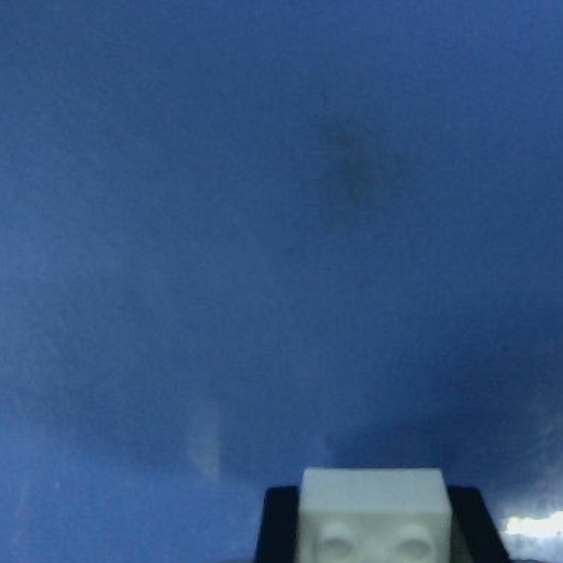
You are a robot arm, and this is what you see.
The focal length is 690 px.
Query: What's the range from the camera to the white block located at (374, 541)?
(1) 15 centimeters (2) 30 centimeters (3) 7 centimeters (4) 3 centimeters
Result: 1
